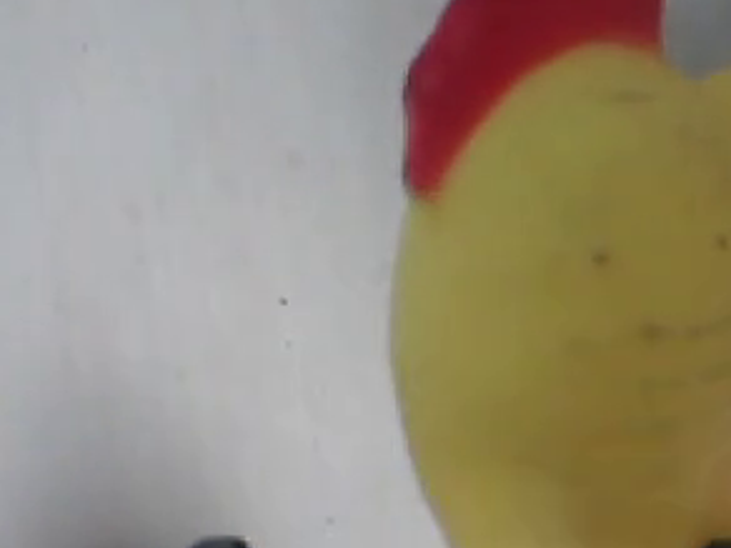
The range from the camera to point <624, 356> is 109 mm.
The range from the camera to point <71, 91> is 209 mm.
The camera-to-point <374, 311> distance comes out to 180 mm.
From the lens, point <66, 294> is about 210 mm away.
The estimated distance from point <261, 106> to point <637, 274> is 93 mm.
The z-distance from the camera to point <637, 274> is 109 mm.
